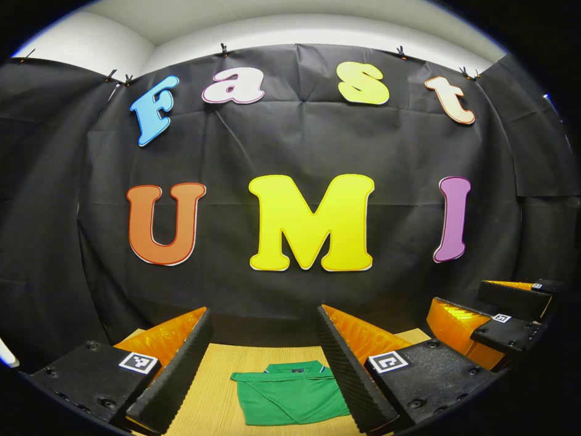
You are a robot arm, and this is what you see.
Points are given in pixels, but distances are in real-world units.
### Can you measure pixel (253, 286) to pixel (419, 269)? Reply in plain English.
About 20.2 inches.

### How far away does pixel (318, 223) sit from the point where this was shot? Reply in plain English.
19.6 inches, roughly.

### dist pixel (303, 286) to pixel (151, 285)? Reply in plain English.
They're about 18.7 inches apart.

